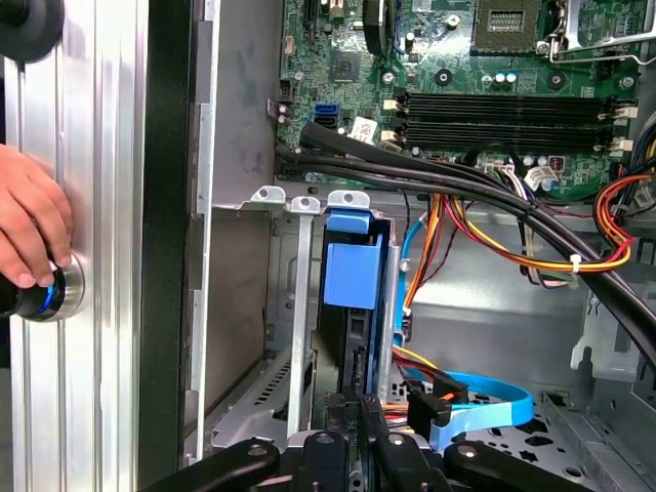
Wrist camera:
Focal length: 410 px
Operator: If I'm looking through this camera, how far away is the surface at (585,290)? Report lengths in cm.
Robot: 24.8 centimeters
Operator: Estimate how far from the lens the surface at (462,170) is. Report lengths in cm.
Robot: 23.9 centimeters
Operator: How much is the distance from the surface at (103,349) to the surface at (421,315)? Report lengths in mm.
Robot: 293 millimeters
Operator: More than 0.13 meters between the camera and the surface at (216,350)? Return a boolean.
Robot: True
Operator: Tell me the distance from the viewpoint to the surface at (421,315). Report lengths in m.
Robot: 0.321 meters
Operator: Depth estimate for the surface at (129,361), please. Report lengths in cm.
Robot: 37.2 centimeters
